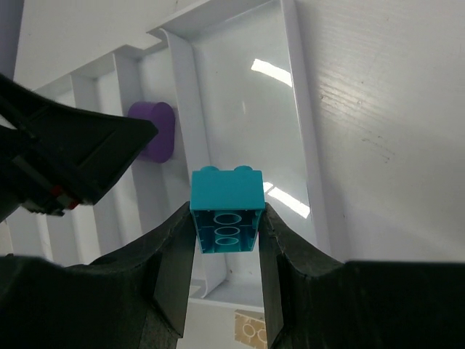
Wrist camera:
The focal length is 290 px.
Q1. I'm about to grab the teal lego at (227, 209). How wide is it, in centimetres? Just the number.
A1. 3.3

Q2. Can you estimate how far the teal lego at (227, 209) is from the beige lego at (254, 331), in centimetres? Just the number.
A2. 21.5

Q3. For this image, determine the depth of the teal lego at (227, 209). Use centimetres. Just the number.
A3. 13.1

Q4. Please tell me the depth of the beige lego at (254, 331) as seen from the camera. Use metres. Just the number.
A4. 0.290

